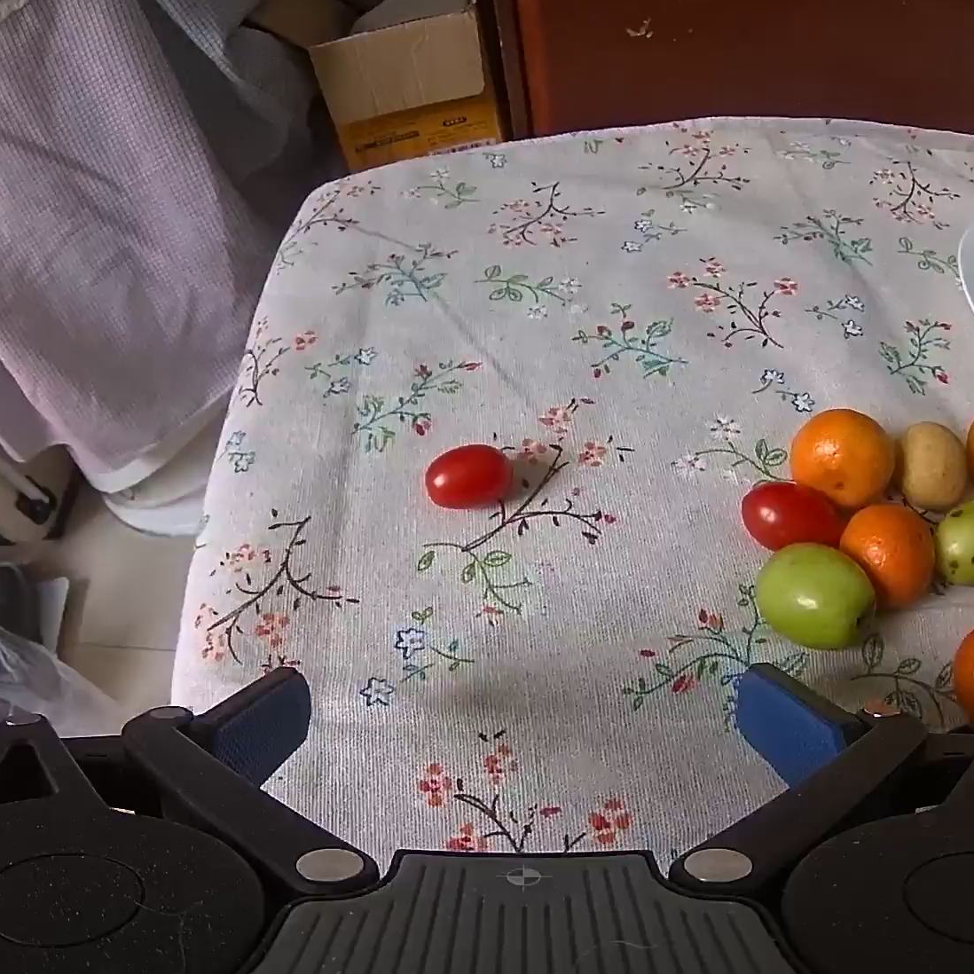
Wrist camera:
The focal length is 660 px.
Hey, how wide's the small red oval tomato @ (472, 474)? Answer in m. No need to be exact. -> Close to 0.02 metres.
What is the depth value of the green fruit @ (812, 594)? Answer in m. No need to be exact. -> Close to 0.16 metres.
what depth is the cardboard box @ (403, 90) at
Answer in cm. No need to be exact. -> 41 centimetres.
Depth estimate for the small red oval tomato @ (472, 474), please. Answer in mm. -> Looks like 202 millimetres.
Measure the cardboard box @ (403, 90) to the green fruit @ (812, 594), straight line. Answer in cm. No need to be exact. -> Estimated: 45 centimetres.
